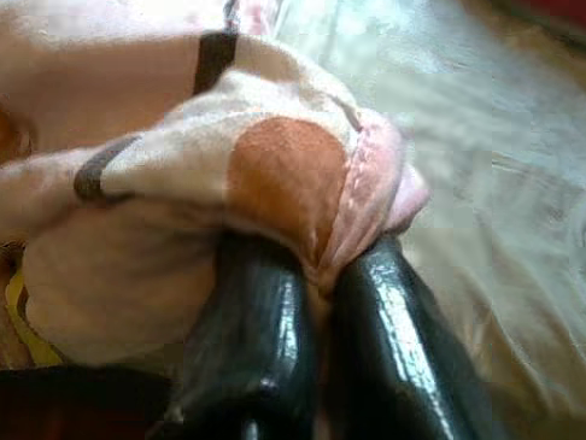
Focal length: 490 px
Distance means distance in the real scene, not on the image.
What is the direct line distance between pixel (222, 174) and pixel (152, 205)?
The straight-line distance between pixel (222, 174) and pixel (152, 205) is 1.7 cm.
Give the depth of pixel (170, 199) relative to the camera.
Measured from the camera, pixel (170, 199) is 7.7 cm away.
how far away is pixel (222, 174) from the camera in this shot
The distance between the lens and pixel (222, 174) is 7.1 cm.
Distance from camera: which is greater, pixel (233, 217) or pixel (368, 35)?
Between pixel (233, 217) and pixel (368, 35), the object deeper in the scene is pixel (368, 35).
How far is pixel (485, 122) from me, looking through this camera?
Pixel (485, 122) sits 71.8 cm from the camera.
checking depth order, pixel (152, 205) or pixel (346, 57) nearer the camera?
In the comparison between pixel (152, 205) and pixel (346, 57), the closer to the camera is pixel (152, 205).
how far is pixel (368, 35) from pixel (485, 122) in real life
The estimated distance from pixel (368, 35) to pixel (485, 122) is 21.8 cm.
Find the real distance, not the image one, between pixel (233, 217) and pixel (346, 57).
Measured in 3D, the distance from pixel (233, 217) to pixel (346, 57) is 67.0 cm.
